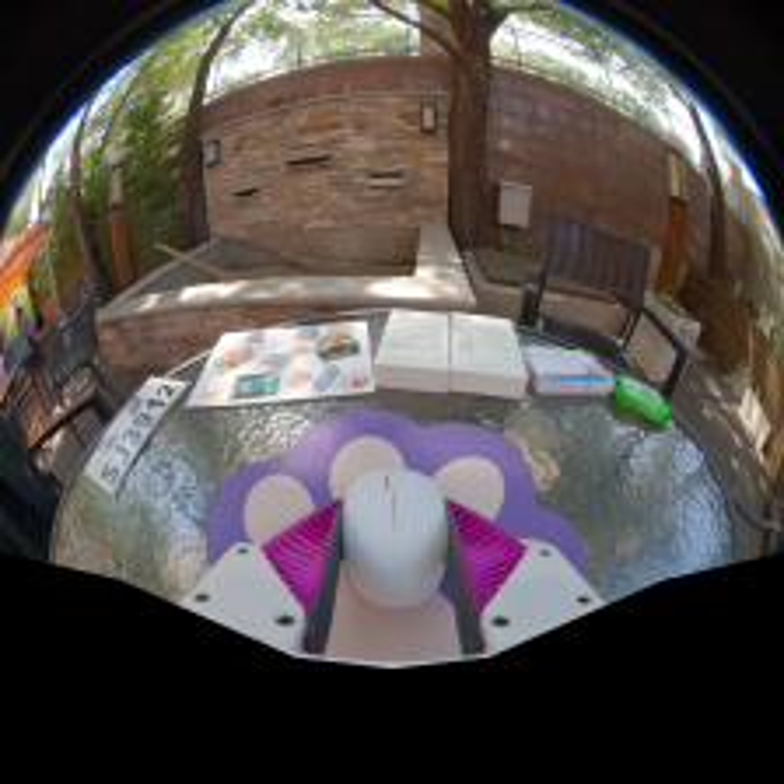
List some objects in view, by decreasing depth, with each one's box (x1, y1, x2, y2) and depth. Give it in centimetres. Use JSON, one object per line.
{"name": "tree", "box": [186, 4, 252, 245], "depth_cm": 261.2}
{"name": "grey electrical box", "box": [497, 182, 532, 228], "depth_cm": 230.7}
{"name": "black metal chair", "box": [518, 214, 690, 399], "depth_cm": 94.0}
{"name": "sticker sheet", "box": [186, 322, 374, 410], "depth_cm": 33.3}
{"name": "white box", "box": [374, 312, 448, 392], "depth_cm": 30.3}
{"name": "white box", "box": [448, 312, 528, 399], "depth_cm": 29.5}
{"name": "white box", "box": [525, 346, 616, 396], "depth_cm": 29.4}
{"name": "green plastic object", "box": [616, 374, 672, 424], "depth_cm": 26.4}

